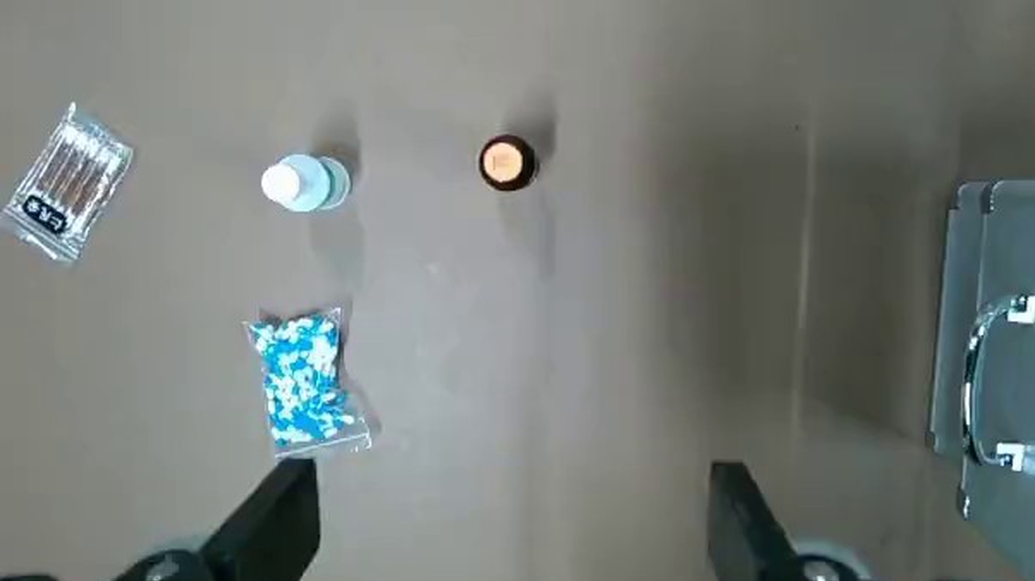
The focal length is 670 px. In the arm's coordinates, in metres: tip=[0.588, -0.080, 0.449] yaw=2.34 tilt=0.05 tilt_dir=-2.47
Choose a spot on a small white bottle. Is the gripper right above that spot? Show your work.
Small white bottle: pixel (303, 184)
Where the gripper would land: (550, 271)
Offset right in the image: about -0.190 m
Offset up in the image: about 0.077 m
Image right, in the arm's axes = (cos(yaw), sin(yaw)) = (cos(2.34), sin(2.34)) = (-0.696, 0.718)
Image up, in the arm's axes = (-sin(yaw), cos(yaw)) = (-0.718, -0.696)
Move = offset right * image right + offset up * image up = -0.190 * (-0.696, 0.718) + 0.077 * (-0.718, -0.696) = (0.077, -0.190) m
New position = tip + move = (0.588, -0.080) + (0.077, -0.190) = (0.665, -0.270) m
Distance to move = sqrt(0.077^2 + (-0.190)^2) = 0.205 m
Lined up (within 0.02 m)? 0.205 >= 0.02, so no
